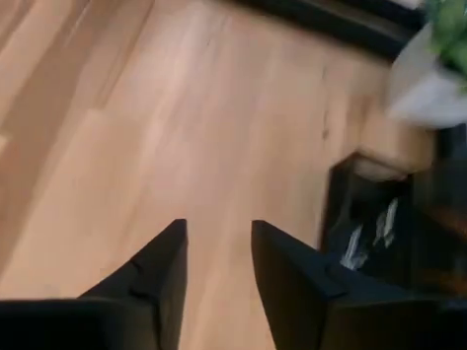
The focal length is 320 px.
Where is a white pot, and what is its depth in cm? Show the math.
Pixel: (427, 100)
Edges: (399, 55), (445, 127)
Span in pixels = √((445 - 399)² + (127 - 55)²) = 85 px
Physical span ≈ 7.9 cm
Distance from the camera = focal length × physical span / span in pixels = 320 × 7.9 / 85 = 29.7 cm
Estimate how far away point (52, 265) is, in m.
0.216
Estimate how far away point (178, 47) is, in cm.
29.3
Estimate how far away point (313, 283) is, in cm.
6.4
